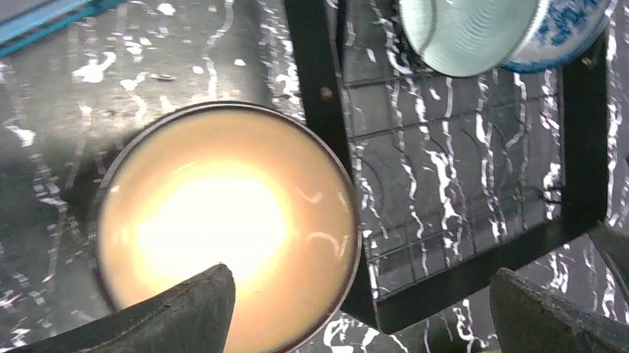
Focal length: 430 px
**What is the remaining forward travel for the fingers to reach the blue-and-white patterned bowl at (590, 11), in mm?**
245 millimetres

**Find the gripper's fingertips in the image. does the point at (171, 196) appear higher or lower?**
higher

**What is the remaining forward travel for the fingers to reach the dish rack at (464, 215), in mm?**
184 millimetres

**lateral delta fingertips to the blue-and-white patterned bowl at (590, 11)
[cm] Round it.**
right 17 centimetres

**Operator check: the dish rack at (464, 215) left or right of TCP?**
right

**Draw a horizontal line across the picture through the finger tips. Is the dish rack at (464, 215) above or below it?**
above

